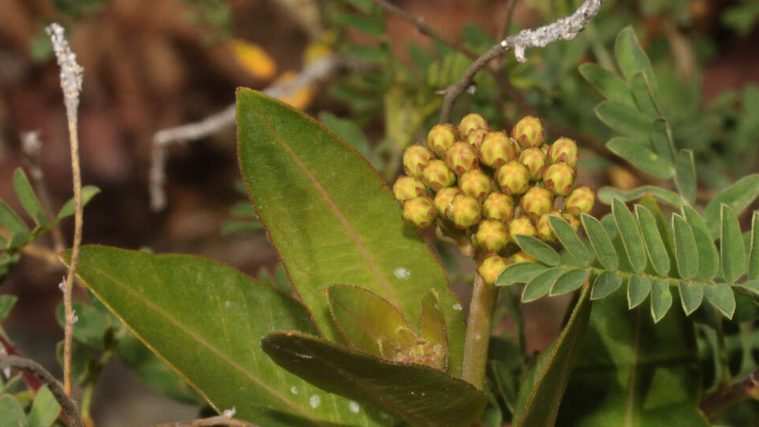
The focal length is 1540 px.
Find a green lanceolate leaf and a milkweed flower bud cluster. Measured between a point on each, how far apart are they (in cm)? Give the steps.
Green lanceolate leaf: pixel (276, 398), depth ~ 22.8 cm
Milkweed flower bud cluster: pixel (491, 187), depth ~ 22.6 cm
Gap in the image plane ~ 4.5 cm
Depth gap = 22.8 - 22.6 = 0.2 cm
Distance = sqrt(gap in the image plane**2 + depth gap**2) = sqrt(4.5**2 + 0.2**2) = 4.5 cm
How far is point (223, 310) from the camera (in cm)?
22.9
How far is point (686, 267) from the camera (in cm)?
22.5
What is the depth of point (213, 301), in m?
0.229
